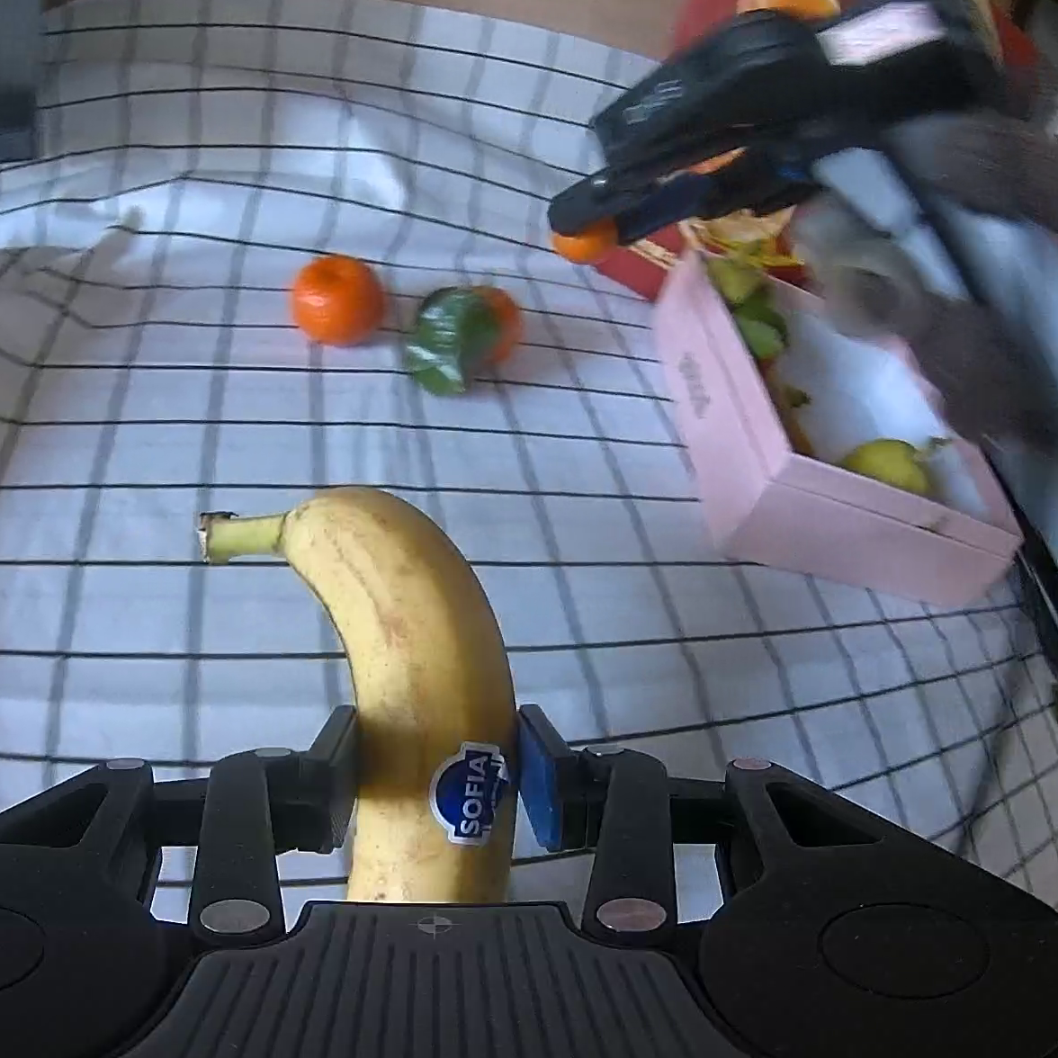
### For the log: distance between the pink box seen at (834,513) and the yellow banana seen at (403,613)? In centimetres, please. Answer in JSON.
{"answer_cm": 22.7}

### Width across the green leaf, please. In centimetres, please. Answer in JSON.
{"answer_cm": 3.8}

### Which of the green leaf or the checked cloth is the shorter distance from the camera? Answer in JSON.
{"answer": "checked cloth"}

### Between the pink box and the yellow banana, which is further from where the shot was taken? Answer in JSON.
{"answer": "pink box"}

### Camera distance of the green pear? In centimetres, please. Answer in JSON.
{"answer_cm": 28.8}

